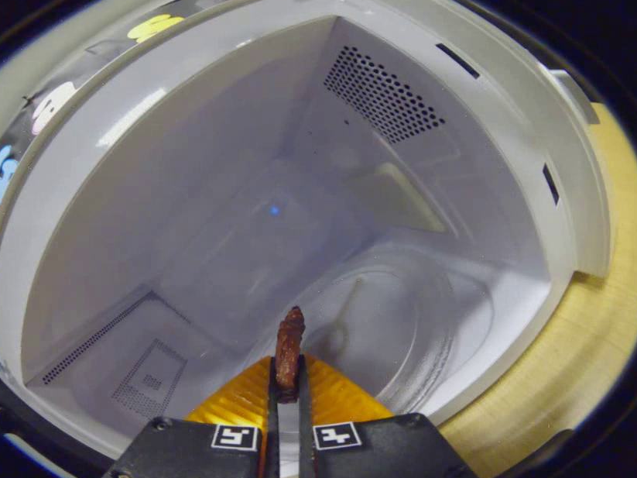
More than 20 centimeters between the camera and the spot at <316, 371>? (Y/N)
N.

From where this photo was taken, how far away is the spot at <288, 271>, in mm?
304 millimeters.

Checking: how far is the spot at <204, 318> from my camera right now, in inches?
11.1 inches.

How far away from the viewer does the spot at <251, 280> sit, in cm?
29.7 centimeters.

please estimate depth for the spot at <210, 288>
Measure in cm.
28.3 centimeters.

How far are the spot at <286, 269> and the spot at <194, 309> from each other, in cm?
13.4 centimeters.

